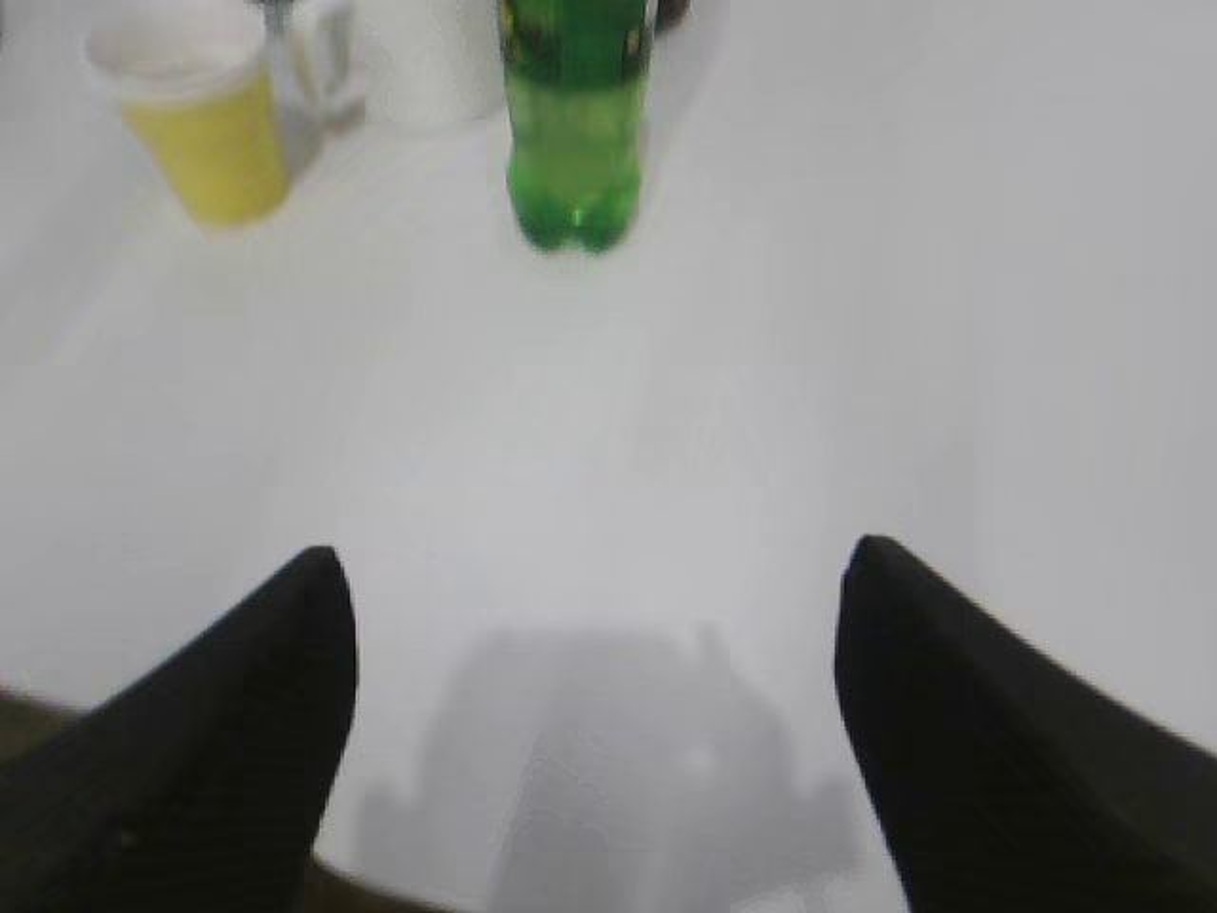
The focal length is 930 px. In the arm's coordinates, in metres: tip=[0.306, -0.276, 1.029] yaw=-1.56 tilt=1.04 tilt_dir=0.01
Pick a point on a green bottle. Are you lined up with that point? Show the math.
Green bottle: pixel (577, 56)
Spot straight below the gripper: (595, 857)
Offset right in the image: about -0.004 m
Offset up in the image: about 0.214 m
Image right, in the arm's axes = (cos(yaw), sin(yaw)) = (cos(-1.56), sin(-1.56)) = (0.011, -1.000)
Image up, in the arm's axes = (-sin(yaw), cos(yaw)) = (1.000, 0.011)
Move = offset right * image right + offset up * image up = -0.004 * (0.011, -1.000) + 0.214 * (1.000, 0.011) = (0.214, 0.006) m
New position = tip + move = (0.306, -0.276) + (0.214, 0.006) = (0.520, -0.270) m
Distance to move = sqrt(0.214^2 + 0.006^2) = 0.214 m
Lined up (within 0.02 m)? 0.214 >= 0.02, so no
